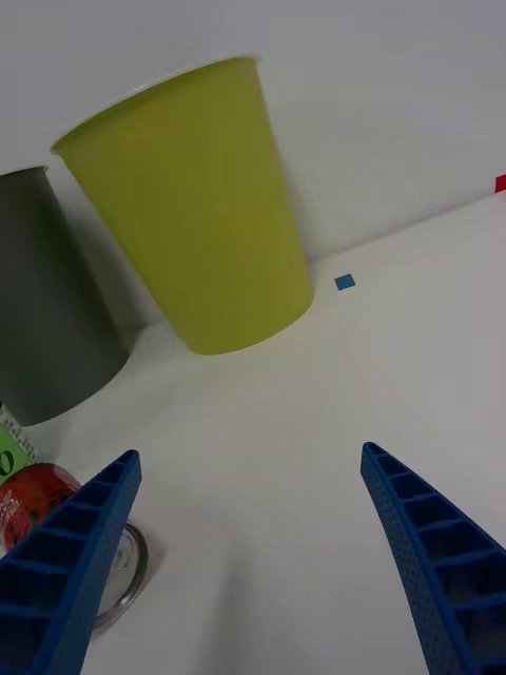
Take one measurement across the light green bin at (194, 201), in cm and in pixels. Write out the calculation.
Real span ≈ 22.9 cm
Edges: (145, 89), (265, 338)
Apparent span = √((265 - 145)² + (338 - 89)²) = 276 px
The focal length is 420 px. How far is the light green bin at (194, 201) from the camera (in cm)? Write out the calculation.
Depth = focal length · real span / apparent span = 420 · 22.9 / 276 = 34.8 cm
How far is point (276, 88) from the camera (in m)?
0.46
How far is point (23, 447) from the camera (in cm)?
31.9
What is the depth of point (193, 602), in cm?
19.2
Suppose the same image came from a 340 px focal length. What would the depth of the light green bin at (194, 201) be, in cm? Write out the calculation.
Depth = focal length · real span / apparent span = 340 · 22.9 / 276 = 28.2 cm
